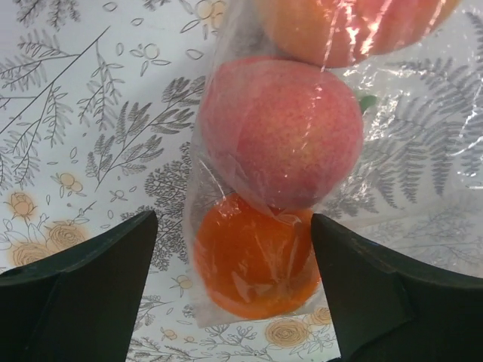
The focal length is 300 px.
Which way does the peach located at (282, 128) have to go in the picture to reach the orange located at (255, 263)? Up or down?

Down

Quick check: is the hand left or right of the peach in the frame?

Left

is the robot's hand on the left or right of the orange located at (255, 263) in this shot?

Left

